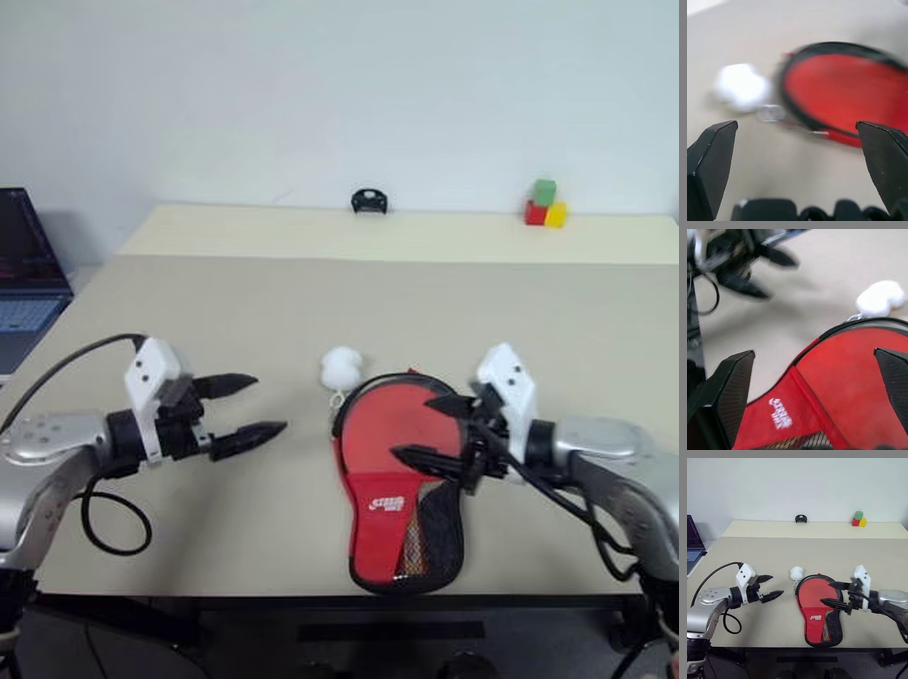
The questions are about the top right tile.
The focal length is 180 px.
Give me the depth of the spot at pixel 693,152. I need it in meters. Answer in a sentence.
In camera coordinates, the spot at pixel 693,152 has a depth of 0.062 m.
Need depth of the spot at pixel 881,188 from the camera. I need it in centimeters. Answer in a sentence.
Looking through the camera, the spot at pixel 881,188 is about 8.2 cm away.
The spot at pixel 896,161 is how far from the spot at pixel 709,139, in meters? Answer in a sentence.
The spot at pixel 709,139 and the spot at pixel 896,161 sit about 0.073 m from each other.
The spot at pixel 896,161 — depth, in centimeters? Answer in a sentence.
The spot at pixel 896,161 appears at a camera distance of 7.3 cm.
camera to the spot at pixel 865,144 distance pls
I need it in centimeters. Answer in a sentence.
From the lens, the spot at pixel 865,144 is about 9.8 cm away.
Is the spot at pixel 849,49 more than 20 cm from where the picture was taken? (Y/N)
Y
